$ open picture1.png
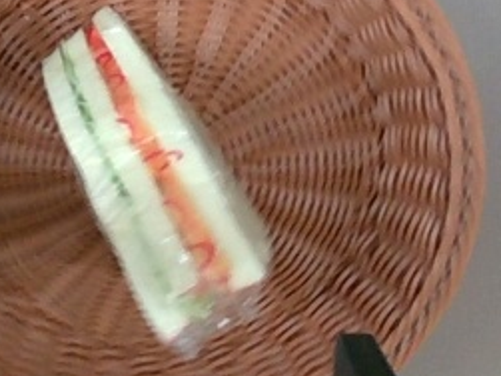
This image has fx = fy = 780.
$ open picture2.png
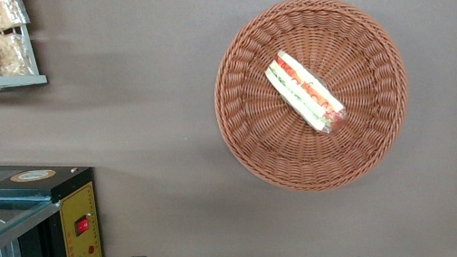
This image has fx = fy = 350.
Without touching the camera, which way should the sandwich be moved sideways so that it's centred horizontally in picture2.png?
Left
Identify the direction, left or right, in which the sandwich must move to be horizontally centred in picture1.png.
Right
